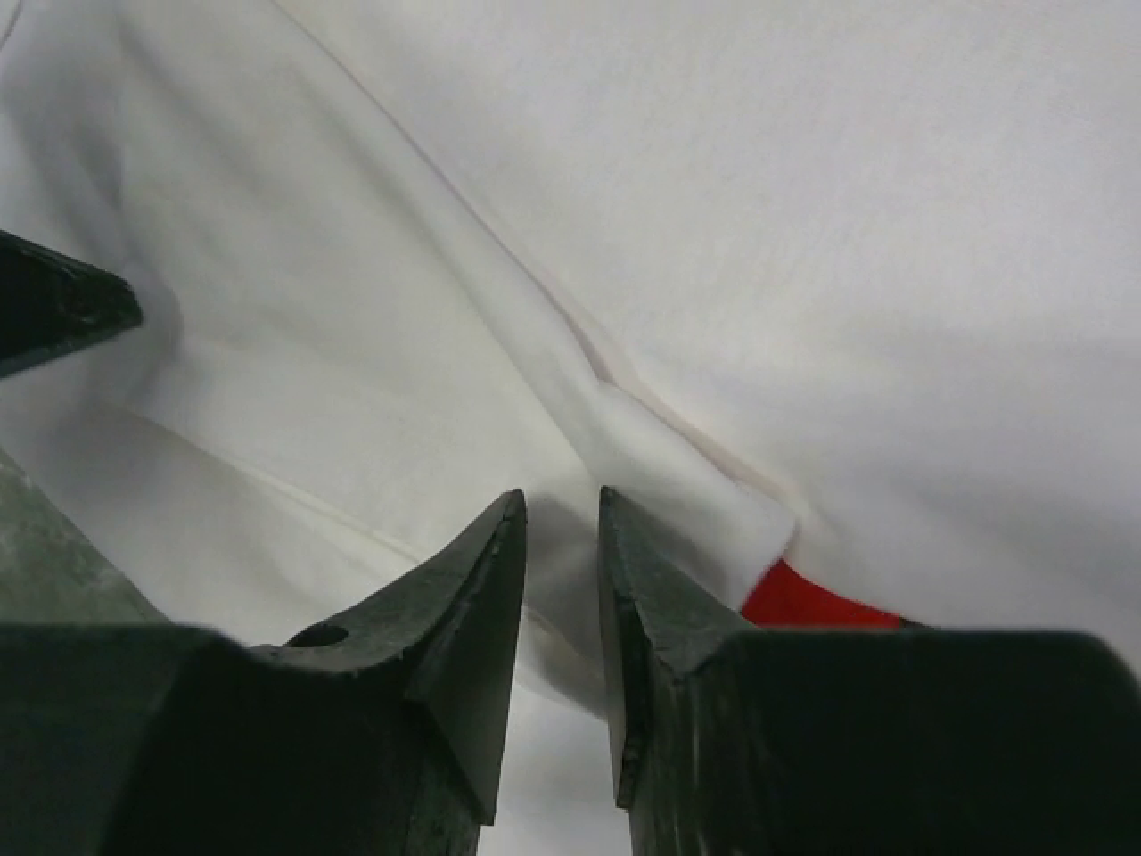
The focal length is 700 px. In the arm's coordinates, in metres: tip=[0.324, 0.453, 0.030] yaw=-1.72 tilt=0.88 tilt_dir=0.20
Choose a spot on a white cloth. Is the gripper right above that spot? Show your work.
White cloth: pixel (771, 266)
Spot straight below the gripper: (575, 505)
Error right in the picture ≈ 0.041 m
Error up in the picture ≈ 0.050 m
Picture right, in the arm's axes = (cos(yaw), sin(yaw)) = (cos(-1.72), sin(-1.72)) = (-0.149, -0.989)
Picture up, in the arm's axes = (-sin(yaw), cos(yaw)) = (0.989, -0.149)
Move = error right × picture right + error up × picture up = 0.041 × (-0.149, -0.989) + 0.050 × (0.989, -0.149) = (0.043, -0.048) m
Goal = tip + move = (0.324, 0.453) + (0.043, -0.048) = (0.367, 0.405) m
Length of the move = √(0.043² + (-0.048)²) = 0.064 m
Lined up (within 0.02 m)? 0.064 ≥ 0.02, so no
